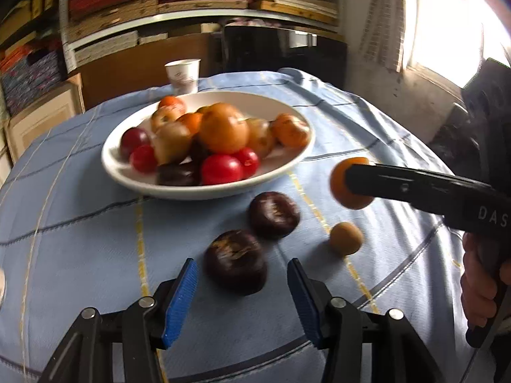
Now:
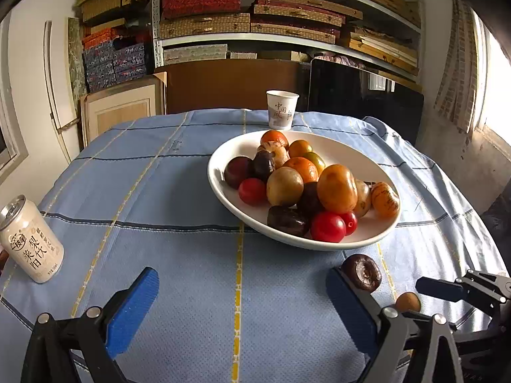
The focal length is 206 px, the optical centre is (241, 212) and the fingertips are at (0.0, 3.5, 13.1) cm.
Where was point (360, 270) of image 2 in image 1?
[270, 208]
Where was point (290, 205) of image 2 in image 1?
[181, 159]
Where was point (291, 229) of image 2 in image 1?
[178, 181]
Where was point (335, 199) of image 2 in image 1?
[217, 138]
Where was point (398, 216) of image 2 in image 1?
[310, 144]
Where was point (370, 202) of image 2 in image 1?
[274, 137]
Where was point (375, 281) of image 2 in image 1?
[291, 218]
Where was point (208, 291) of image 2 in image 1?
[114, 269]
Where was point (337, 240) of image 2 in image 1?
[231, 180]
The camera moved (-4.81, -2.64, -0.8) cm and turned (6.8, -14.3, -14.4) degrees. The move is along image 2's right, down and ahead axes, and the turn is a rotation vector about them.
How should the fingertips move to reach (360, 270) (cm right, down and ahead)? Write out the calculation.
In image 1: (270, 208)
Lens distortion: too large to triangulate
Estimated depth ≈ 15.5 cm
Right of the camera ≈ 10.5 cm
Down from the camera ≈ 5.1 cm
From the fingertips = (right, down, depth) − fingertips = (10.5, 5.1, 15.5) − (0.0, 3.5, 13.1) = (10.5, 1.6, 2.4) cm
If I closed now, would that point be between the fingertips? no
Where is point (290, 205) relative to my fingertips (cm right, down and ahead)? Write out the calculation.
In image 1: (181, 159)
Lens distortion: too large to triangulate
Estimated depth ≈ 20.0 cm
Right of the camera = (x − centre x) × depth ÷ focal length = (290 − 241) × 20.0 ÷ 206 = 4.8 cm
Down from the camera = (y − centre y) × depth ÷ focal length = (205 − 212) × 20.0 ÷ 206 = -0.7 cm
From the fingertips = (right, down, depth) − fingertips = (4.8, -0.7, 20.0) − (0.0, 3.5, 13.1) = (4.8, -4.2, 6.9) cm
If I closed now, would that point be between the fingertips? no
